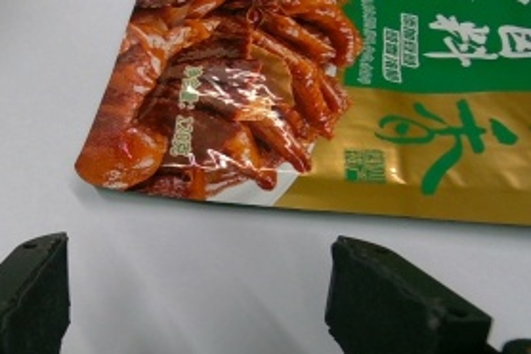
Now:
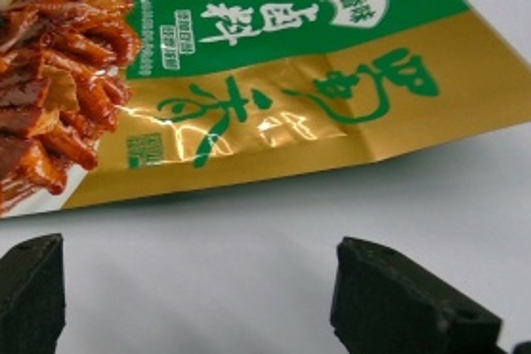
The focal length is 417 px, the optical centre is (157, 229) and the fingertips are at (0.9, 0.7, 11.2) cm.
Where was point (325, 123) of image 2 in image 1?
out of view
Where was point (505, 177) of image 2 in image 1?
out of view
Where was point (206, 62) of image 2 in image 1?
[433, 80]
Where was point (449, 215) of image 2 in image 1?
out of view
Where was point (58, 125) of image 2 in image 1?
[269, 116]
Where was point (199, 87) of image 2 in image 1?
[425, 107]
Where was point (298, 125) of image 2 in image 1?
out of view
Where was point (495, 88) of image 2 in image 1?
out of view
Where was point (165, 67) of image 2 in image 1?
[385, 78]
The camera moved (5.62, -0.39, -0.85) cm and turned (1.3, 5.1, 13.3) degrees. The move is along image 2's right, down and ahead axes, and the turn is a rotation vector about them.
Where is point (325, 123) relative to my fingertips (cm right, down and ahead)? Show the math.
In image 1: out of view, so can't triangulate
Depth by eye ~ 15.6 cm
Right of the camera = (x - centre x) * depth / focal length = (325 - 157) * 15.6 / 417 = 6.3 cm
Down from the camera = (y - centre y) * depth / focal length = (123 - 229) * 15.6 / 417 = -4.0 cm
Offset = (right, down, depth) - fingertips = (6.3, -4.0, 15.6) - (0.9, 0.7, 11.2) = (5.4, -4.7, 4.4) cm
Between the fingers? no
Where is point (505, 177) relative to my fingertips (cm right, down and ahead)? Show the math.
In image 1: out of view, so can't triangulate
Depth by eye ~ 14.8 cm
Right of the camera ~ 12.5 cm
Down from the camera ~ -1.9 cm
Offset = (right, down, depth) - fingertips = (12.5, -1.9, 14.8) - (0.9, 0.7, 11.2) = (11.6, -2.6, 3.6) cm
Between the fingers? no
